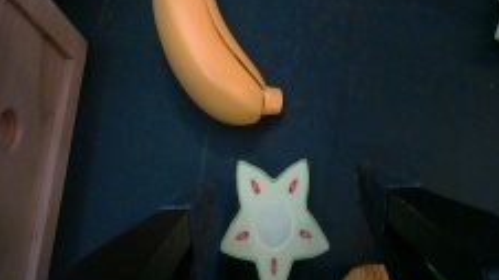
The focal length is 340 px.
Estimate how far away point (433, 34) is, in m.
0.213
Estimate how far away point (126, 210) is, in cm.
17.8
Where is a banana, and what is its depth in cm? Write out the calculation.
Position in the image: (197, 40)
Edges: (171, 63), (227, 29)
Apparent size = √((227 - 171)² + (63 - 29)²) = 66 px
True size ≈ 3.1 cm
Depth = focal length · true size / apparent size = 340 · 3.1 / 66 = 16.0 cm
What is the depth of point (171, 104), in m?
0.190
